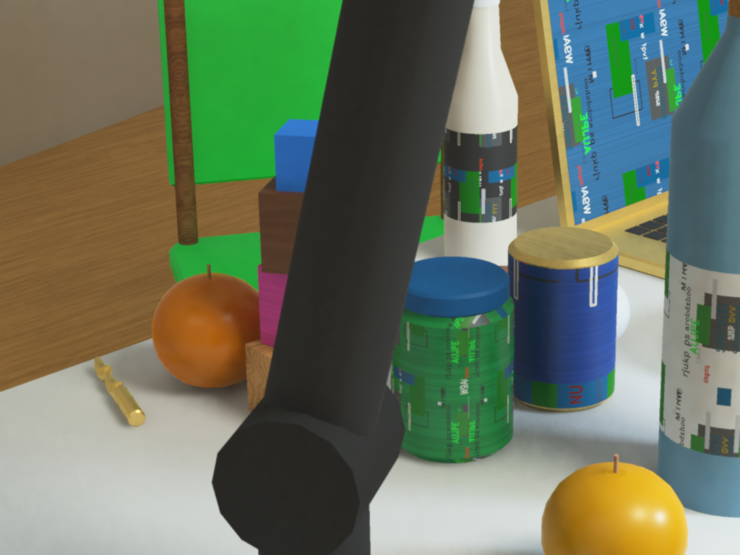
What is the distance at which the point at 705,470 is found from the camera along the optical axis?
1.071m

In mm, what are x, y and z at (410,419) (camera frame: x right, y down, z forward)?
(25, 90, 1145)

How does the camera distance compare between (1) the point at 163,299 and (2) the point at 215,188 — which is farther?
(2) the point at 215,188

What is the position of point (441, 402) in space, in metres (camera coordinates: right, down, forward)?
(0.045, 0.079, 1.129)

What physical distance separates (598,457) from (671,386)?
3.93 inches

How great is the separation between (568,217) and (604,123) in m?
0.090

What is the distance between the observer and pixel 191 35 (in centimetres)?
242.6

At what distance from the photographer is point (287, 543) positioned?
0.882 m

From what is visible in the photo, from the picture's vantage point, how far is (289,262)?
1171mm

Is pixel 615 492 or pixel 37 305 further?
pixel 37 305

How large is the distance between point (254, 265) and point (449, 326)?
133.9 cm

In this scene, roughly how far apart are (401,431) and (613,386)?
0.340 m

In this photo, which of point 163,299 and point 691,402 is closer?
point 691,402

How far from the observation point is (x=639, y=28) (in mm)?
1549

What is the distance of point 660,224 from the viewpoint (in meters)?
1.532

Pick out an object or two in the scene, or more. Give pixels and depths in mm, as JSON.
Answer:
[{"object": "jar", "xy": [456, 360], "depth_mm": 1118}, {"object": "bottle", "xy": [481, 147], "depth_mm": 1440}]

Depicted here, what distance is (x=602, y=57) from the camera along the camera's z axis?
4.980ft

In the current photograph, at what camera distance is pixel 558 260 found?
1178 millimetres
